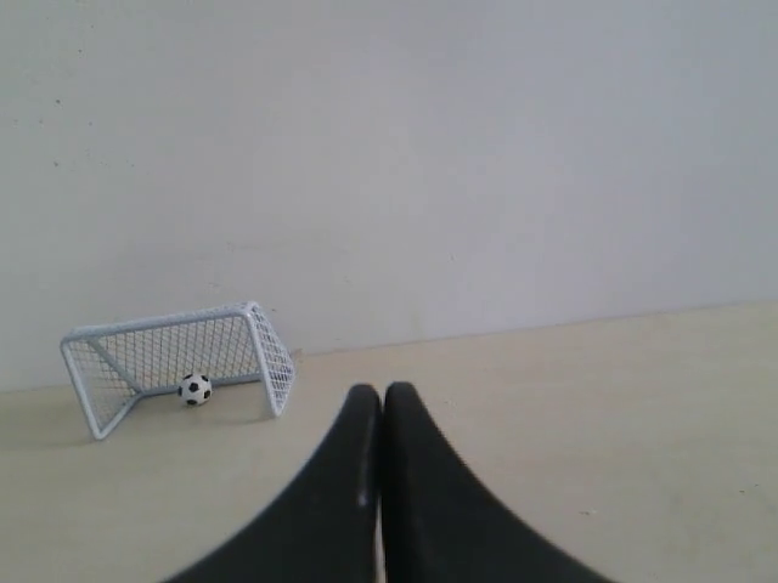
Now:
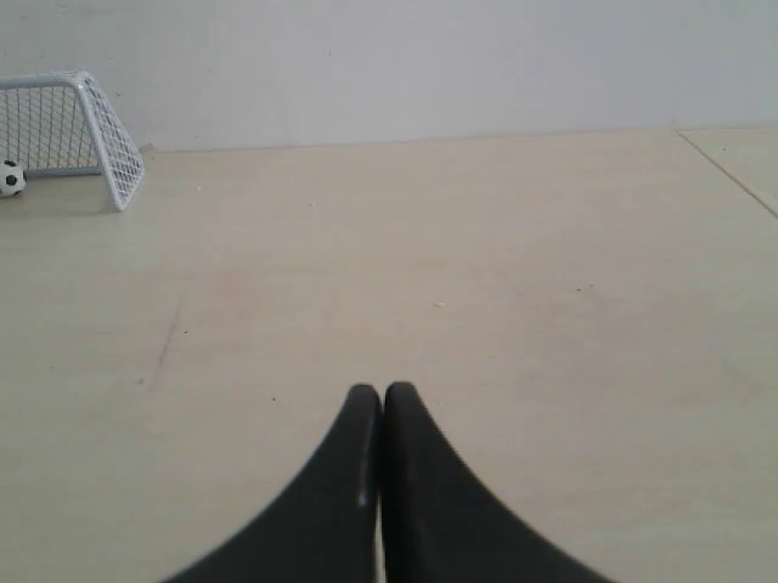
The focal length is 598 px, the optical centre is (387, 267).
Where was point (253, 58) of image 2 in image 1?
[386, 270]
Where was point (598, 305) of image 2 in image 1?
[765, 509]
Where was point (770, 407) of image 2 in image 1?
out of view
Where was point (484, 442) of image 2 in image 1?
out of view
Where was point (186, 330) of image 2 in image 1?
hidden
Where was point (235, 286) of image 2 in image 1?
hidden
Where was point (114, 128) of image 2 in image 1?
[273, 343]
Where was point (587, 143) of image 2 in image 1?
[721, 319]
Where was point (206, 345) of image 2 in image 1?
hidden
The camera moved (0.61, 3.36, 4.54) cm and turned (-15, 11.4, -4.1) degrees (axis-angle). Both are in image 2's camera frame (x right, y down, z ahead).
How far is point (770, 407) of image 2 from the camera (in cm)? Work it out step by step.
In image 1: out of view, so can't triangulate
Depth ~ 34.5 cm
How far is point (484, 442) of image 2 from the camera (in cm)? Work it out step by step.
In image 1: out of view, so can't triangulate
Depth ~ 33.2 cm
